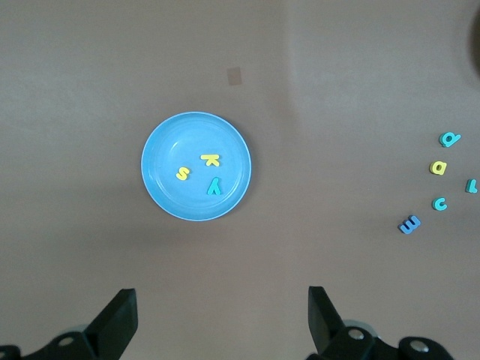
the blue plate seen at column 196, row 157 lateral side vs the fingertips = left
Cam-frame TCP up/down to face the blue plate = up
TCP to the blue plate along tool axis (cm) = 38
